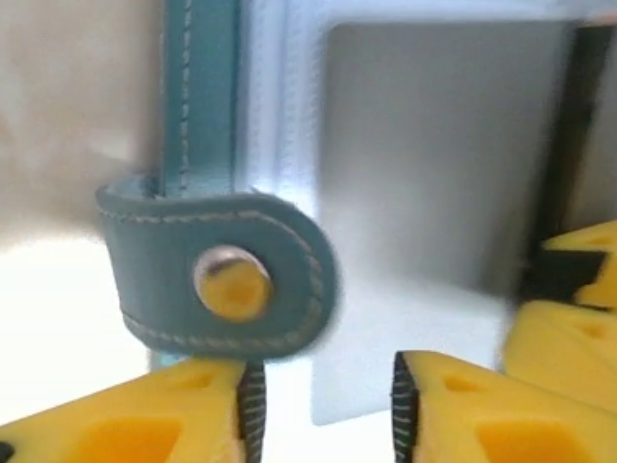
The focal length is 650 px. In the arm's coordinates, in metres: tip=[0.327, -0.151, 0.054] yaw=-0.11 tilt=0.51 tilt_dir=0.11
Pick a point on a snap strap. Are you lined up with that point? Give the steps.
Snap strap: at (223, 278)
Where the gripper would land: (236, 263)
Offset right in the picture ≈ -0.015 m
Offset up in the picture ≈ 0.020 m, after correcting for the viewing angle (in raw pixels, the point is below the landing spot)
Picture right, in the arm's axes = (cos(yaw), sin(yaw)) = (cos(-0.11), sin(-0.11)) = (0.994, -0.110)
Picture up, in the arm's axes = (-sin(yaw), cos(yaw)) = (0.110, 0.994)
Move = offset right × picture right + offset up × picture up = -0.015 × (0.994, -0.110) + 0.020 × (0.110, 0.994) = (-0.013, 0.022) m
New position = tip + move = (0.327, -0.151) + (-0.013, 0.022) = (0.314, -0.129) m
Distance to move = √((-0.013)² + 0.022²) = 0.026 m
Lined up (within 0.02 m)? 0.026 ≥ 0.02, so no
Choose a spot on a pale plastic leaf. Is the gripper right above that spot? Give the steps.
Pale plastic leaf: at (442, 172)
Where the gripper would land: (236, 263)
Offset right in the picture ≈ 0.046 m
Offset up in the picture ≈ 0.011 m
Picture right, in the arm's axes = (cos(yaw), sin(yaw)) = (cos(-0.11), sin(-0.11)) = (0.994, -0.110)
Picture up, in the arm's axes = (-sin(yaw), cos(yaw)) = (0.110, 0.994)
Move = offset right × picture right + offset up × picture up = 0.046 × (0.994, -0.110) + 0.011 × (0.110, 0.994) = (0.047, 0.006) m
New position = tip + move = (0.327, -0.151) + (0.047, 0.006) = (0.374, -0.145) m
Distance to move = √(0.047² + 0.006²) = 0.047 m
Lined up (within 0.02 m)? 0.047 ≥ 0.02, so no
